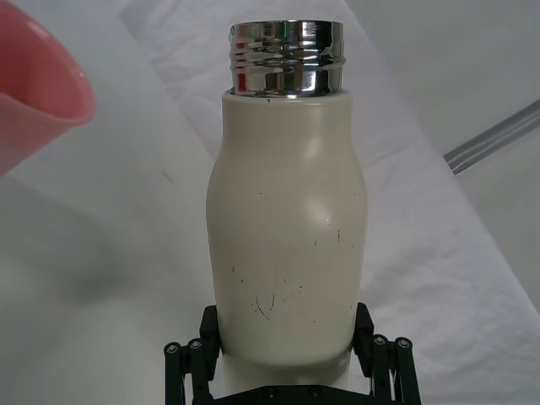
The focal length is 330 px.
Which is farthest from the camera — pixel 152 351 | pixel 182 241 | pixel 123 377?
pixel 182 241

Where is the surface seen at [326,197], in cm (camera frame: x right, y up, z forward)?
(1.9, 0.4, 11.9)

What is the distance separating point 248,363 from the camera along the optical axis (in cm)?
14.7

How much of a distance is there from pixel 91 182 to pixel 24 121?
14.8 cm

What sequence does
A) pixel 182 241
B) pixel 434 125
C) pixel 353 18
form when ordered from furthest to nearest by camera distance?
1. pixel 434 125
2. pixel 353 18
3. pixel 182 241

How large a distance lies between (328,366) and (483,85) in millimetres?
690

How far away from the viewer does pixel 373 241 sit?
1.801 feet

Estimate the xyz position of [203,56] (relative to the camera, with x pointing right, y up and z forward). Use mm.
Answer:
(-117, 252, 552)

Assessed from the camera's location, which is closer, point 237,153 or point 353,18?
point 237,153

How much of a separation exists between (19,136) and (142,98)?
34.3 centimetres

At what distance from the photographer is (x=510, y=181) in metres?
0.67

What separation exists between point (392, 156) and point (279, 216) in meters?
0.45

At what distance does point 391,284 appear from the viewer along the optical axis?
0.56 m

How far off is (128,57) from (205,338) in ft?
1.53

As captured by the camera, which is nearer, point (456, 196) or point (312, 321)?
point (312, 321)

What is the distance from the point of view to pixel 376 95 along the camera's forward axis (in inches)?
19.96

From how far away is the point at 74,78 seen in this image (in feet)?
0.54

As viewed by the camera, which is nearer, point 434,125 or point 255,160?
point 255,160

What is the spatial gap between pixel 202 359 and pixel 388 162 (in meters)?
0.45

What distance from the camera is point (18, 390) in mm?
148

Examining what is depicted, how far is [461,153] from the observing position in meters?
0.67

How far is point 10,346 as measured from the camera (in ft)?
0.51

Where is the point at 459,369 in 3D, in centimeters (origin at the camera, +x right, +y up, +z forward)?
(32.0, -28.0, 56.8)
